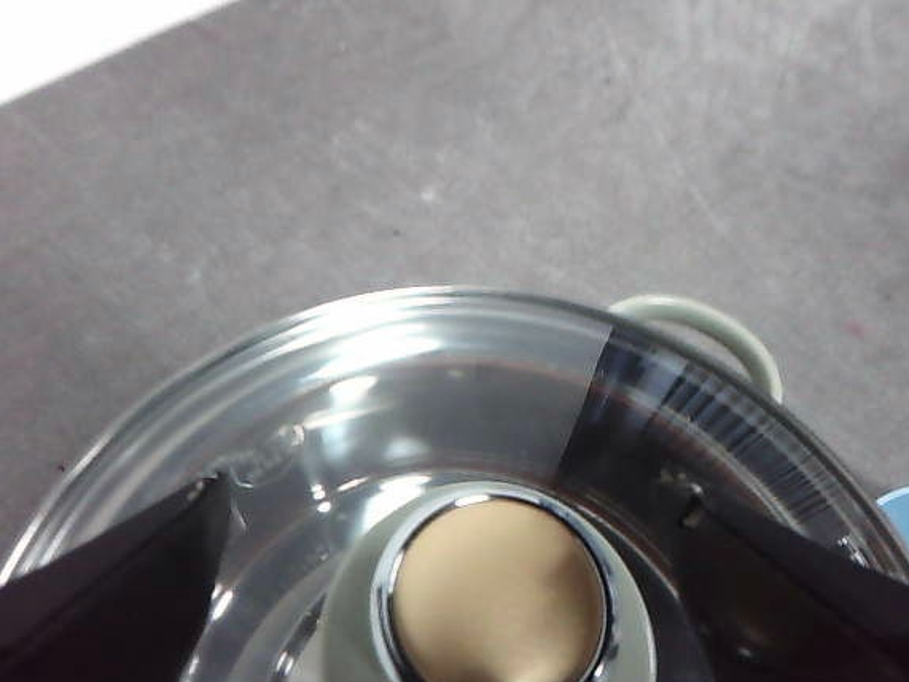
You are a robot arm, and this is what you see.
The gap between the jaw tips and the lid seen at column 365, row 403 is about 4.5 inches.
